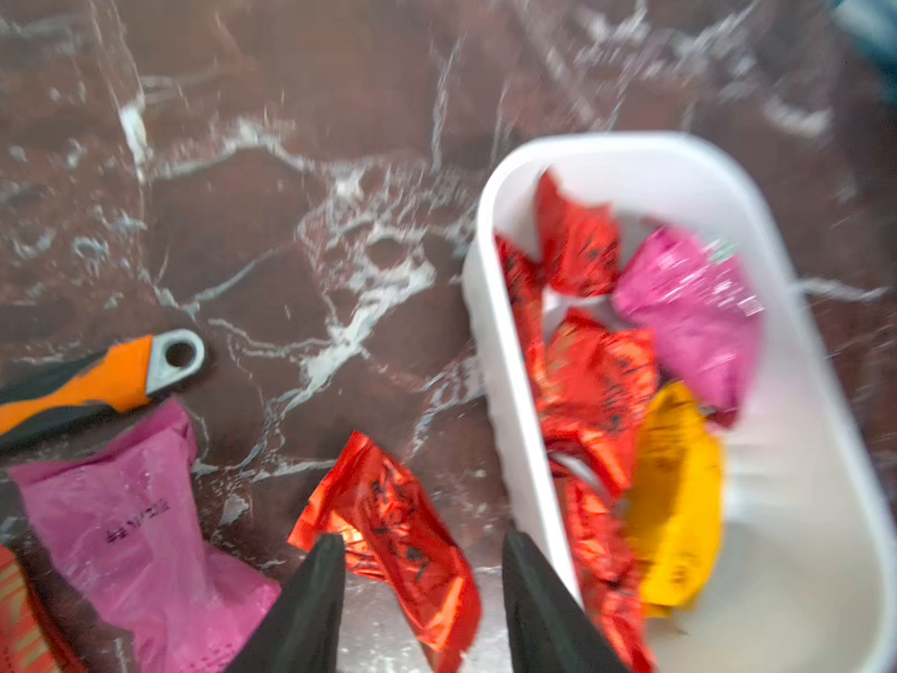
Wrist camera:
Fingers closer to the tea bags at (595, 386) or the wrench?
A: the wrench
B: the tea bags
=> B
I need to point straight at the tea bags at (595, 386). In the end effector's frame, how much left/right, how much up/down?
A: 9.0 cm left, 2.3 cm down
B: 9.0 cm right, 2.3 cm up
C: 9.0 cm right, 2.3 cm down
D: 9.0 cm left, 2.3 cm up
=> C
